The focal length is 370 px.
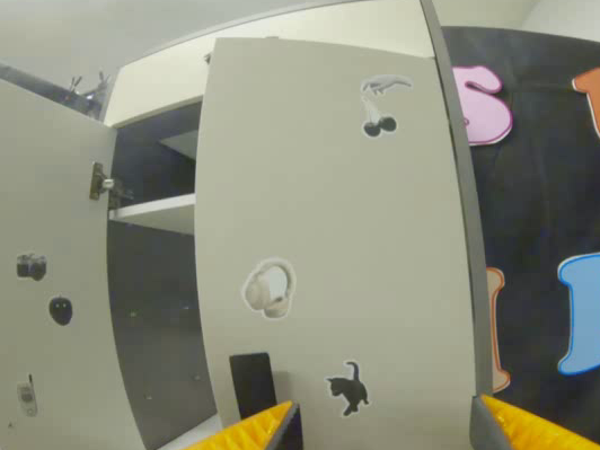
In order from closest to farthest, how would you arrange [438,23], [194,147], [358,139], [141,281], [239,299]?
[239,299]
[358,139]
[438,23]
[141,281]
[194,147]

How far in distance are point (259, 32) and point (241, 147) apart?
1.026ft

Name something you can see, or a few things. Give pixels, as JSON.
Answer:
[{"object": "dark handle", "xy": [252, 380]}]

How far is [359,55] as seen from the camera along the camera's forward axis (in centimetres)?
35.3

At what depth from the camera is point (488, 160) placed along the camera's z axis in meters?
0.685

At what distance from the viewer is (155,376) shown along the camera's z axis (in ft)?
1.754

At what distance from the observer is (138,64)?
21.41 inches

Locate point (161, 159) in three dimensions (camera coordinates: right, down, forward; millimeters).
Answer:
(-267, -142, 646)

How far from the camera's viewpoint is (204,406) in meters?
0.644

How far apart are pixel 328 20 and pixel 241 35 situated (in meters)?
0.136

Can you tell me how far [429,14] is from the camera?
0.417 metres

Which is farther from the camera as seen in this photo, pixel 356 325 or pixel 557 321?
pixel 557 321

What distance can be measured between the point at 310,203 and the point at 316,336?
13.0cm

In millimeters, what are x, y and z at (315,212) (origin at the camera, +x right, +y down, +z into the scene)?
(13, -12, 314)

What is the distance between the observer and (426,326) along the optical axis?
1.024ft

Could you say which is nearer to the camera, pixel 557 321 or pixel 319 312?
pixel 319 312

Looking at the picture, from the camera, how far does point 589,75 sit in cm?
66.1

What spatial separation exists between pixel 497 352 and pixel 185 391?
2.115 ft
